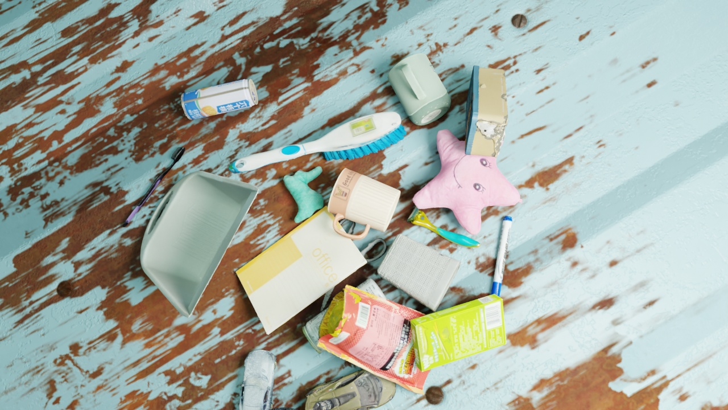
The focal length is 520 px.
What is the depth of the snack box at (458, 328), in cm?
84.3
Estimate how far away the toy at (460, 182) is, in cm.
90.8
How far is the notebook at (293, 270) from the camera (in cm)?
91.5
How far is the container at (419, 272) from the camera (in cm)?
87.9
